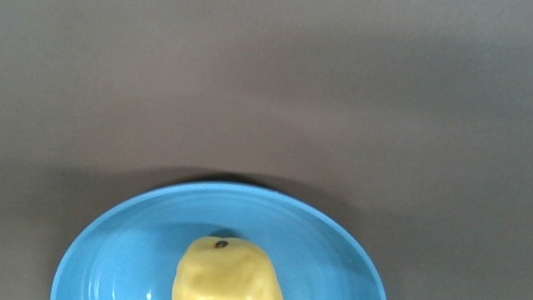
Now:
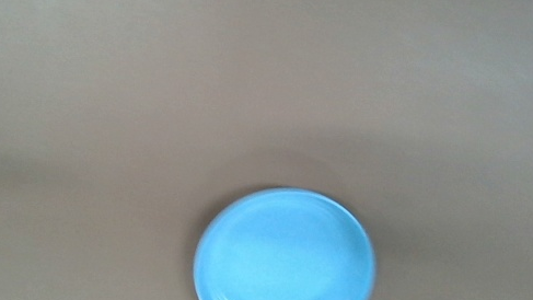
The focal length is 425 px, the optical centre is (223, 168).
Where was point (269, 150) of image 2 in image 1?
[173, 104]
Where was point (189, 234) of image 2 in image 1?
[48, 262]
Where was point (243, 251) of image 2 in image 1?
[146, 289]
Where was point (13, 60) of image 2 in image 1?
out of view
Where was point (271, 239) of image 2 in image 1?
hidden
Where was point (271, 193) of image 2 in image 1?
[181, 191]
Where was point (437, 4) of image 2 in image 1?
out of view
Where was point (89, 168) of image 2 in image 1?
out of view
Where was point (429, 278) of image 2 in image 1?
out of view
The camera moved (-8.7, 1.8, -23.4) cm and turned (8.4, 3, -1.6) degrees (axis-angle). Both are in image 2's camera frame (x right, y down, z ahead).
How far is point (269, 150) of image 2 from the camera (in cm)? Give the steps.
In image 1: (173, 104)
Lens distortion: small
Without the rotation = (173, 104) rotated by (-8.4, -3, 1.6) degrees = (152, 165)
Shift in x = 152 - 269 = -117 px
Pixels from centre = 152 - 223 = -71 px
Depth = (focal length * move right - pixels from centre * move ahead) / shift = (425 * (-8.7) - (-71) * (-23.4)) / (-117) = (-3697.5 - 1661.4) / (-117) = -5358.9 / (-117) = 45.8 cm
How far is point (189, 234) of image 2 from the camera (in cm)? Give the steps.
In image 1: (48, 262)
Lens distortion: small
Without the rotation = (48, 262) rotated by (-8.4, -3, 1.6) degrees = (9, 328)
Shift in x = 9 - 189 = -180 px
Pixels from centre = 9 - 223 = -214 px
Depth = (focal length * move right - pixels from centre * move ahead) / shift = (425 * (-8.7) - (-214) * (-23.4)) / (-180) = (-3697.5 - 5007.6) / (-180) = -8705.1 / (-180) = 48.4 cm
